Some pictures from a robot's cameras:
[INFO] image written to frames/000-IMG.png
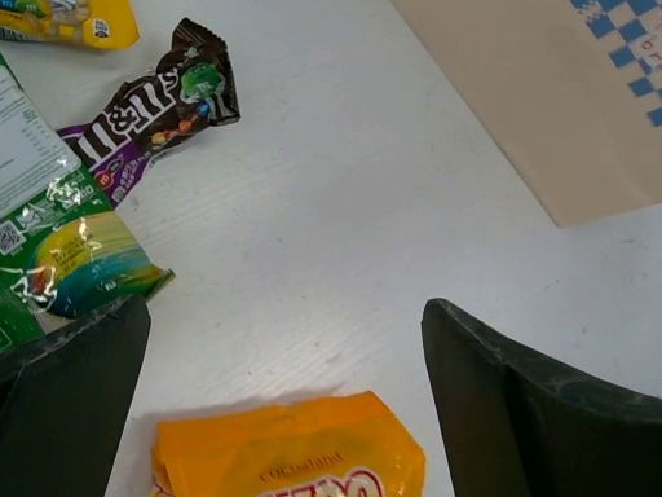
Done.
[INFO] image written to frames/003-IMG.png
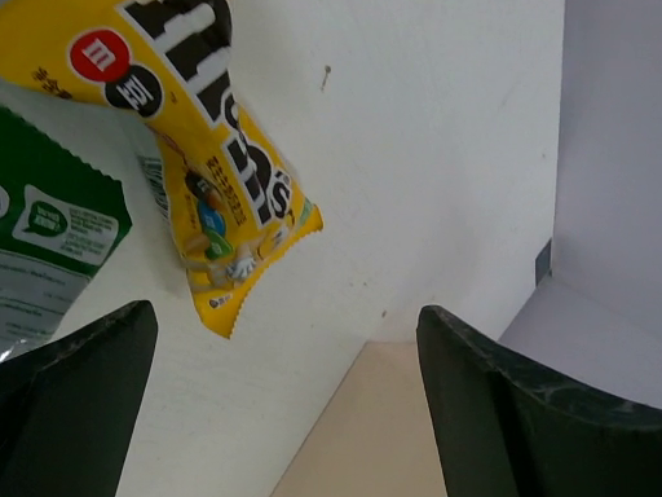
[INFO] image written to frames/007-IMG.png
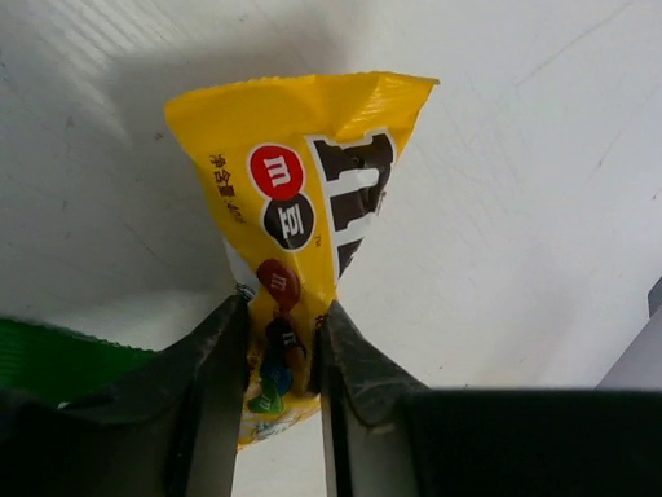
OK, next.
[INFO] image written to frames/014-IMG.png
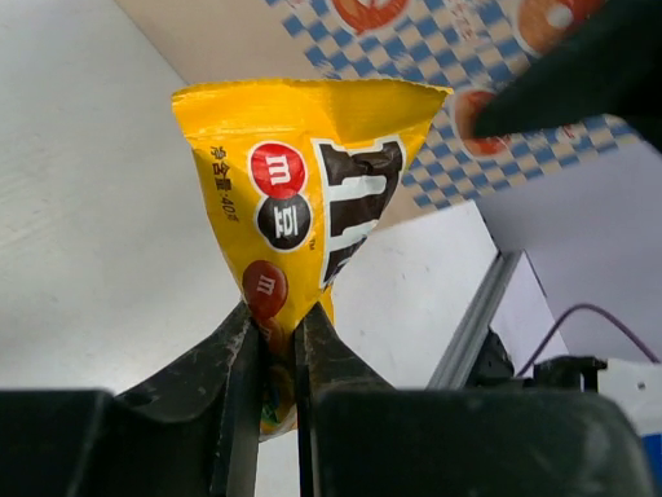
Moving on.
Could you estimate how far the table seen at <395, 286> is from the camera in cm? Depth: 53.9 cm.
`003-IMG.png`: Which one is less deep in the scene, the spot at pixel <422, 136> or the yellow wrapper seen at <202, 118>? Closer: the yellow wrapper seen at <202, 118>
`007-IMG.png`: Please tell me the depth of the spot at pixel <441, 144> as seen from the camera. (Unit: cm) The depth is 18.8 cm.
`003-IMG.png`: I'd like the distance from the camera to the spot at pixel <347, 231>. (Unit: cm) 27.3 cm.
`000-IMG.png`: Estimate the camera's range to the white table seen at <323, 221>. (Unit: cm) Estimated at 33.2 cm.
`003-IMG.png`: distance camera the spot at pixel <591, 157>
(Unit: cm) Roughly 46.1 cm from the viewpoint.
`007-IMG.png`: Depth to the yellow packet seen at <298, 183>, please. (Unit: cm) Estimated at 11.3 cm.
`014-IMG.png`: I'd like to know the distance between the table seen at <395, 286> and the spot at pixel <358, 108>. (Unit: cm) Approximately 43.3 cm.
